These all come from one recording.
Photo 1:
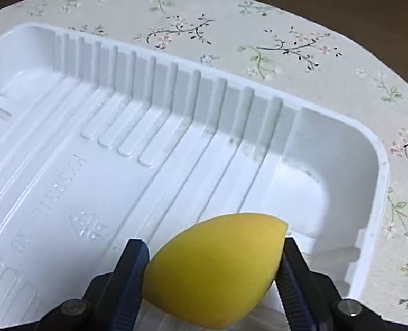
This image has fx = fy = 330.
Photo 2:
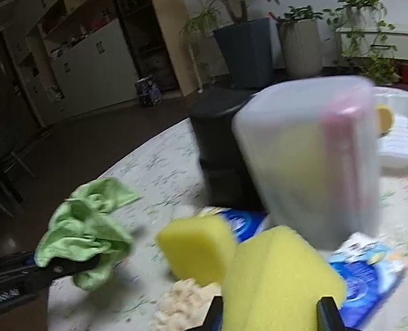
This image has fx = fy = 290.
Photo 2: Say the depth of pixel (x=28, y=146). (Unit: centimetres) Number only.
396

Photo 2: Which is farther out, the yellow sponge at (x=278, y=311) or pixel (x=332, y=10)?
pixel (x=332, y=10)

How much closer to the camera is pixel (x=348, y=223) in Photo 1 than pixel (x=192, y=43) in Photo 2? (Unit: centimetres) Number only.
233

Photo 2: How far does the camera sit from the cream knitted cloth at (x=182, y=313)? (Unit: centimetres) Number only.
19

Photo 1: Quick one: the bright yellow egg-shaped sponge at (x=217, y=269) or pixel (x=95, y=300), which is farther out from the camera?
bright yellow egg-shaped sponge at (x=217, y=269)

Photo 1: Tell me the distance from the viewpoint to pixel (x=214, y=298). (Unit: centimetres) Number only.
10

